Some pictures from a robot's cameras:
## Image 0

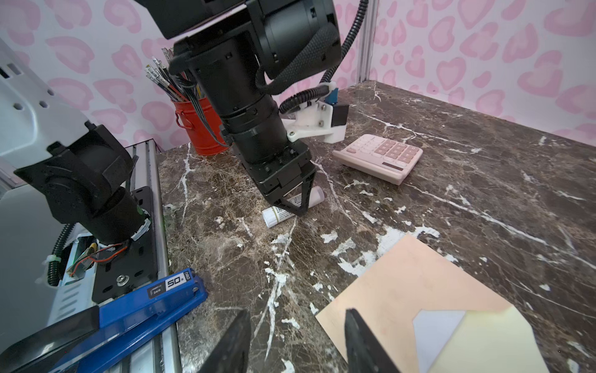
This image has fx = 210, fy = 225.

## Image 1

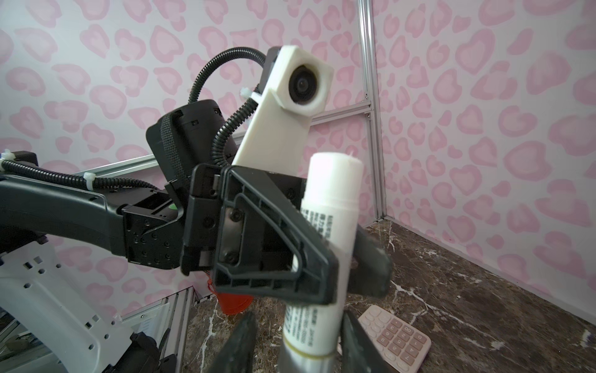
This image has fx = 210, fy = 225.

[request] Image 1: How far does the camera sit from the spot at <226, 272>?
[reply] About 110mm from the camera.
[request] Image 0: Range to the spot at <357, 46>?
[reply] The depth is 721mm.
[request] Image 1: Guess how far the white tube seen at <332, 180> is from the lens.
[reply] I'd estimate 83mm.
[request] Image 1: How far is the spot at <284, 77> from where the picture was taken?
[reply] 121mm or so.
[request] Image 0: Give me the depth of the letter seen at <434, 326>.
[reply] About 202mm from the camera.
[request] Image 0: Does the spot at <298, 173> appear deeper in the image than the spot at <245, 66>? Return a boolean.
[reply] true
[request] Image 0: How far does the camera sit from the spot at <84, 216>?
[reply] About 244mm.
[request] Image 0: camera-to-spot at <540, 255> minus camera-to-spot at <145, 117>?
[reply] Just about -279mm.
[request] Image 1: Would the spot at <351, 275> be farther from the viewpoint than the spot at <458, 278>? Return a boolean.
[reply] false
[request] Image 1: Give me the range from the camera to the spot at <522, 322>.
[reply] I'd say 378mm.
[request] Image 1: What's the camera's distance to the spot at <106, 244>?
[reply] Around 213mm.
